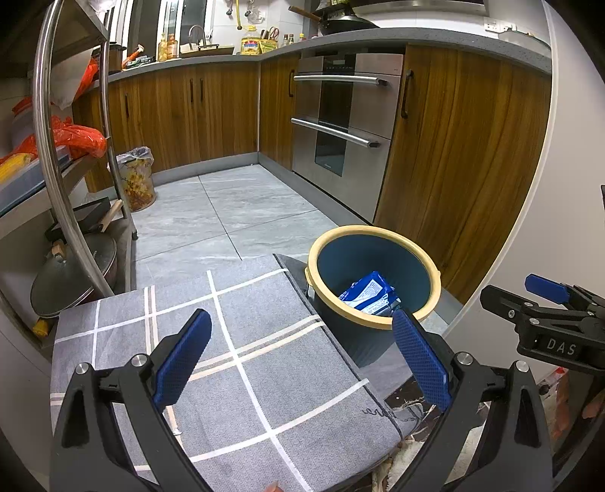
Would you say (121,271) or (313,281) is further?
(121,271)

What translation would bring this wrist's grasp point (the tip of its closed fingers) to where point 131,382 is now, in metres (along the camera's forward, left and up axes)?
(-0.084, 0.050, -0.005)

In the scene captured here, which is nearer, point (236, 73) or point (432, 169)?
point (432, 169)

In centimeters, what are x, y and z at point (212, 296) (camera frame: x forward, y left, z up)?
(37.4, 15.0, -8.3)

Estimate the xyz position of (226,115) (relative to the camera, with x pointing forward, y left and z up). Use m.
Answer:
(1.257, 0.467, 0.839)

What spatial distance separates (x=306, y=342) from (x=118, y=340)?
31.2 centimetres

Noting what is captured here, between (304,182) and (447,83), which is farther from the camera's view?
(304,182)

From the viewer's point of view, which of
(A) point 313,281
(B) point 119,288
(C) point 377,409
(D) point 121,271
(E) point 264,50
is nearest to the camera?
(C) point 377,409

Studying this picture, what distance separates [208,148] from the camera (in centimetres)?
132.6

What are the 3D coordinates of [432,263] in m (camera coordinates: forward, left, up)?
(0.421, -0.270, -0.032)

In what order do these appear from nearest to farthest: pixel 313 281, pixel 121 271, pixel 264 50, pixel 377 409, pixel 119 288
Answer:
pixel 377 409 < pixel 313 281 < pixel 119 288 < pixel 121 271 < pixel 264 50

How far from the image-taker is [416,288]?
1.455 feet

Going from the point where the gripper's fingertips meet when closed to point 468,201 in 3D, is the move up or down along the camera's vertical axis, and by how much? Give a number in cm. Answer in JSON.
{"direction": "up", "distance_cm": 15.0}

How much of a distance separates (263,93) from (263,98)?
4.0cm

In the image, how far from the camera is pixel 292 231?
3.117 feet

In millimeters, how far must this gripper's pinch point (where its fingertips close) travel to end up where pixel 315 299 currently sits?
275

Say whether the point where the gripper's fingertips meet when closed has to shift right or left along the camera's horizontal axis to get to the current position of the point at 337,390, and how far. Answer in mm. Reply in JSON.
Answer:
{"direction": "right", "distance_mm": 48}

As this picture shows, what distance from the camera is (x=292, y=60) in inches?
34.16

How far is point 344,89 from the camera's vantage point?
691mm

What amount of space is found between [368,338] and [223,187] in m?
1.179

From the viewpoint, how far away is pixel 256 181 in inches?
52.82

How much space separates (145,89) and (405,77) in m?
1.318

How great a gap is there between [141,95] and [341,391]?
155.8cm

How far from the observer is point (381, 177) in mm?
703

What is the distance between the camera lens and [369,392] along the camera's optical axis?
0.256 meters

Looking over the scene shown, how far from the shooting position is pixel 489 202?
0.411 metres

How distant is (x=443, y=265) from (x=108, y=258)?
89.7 cm
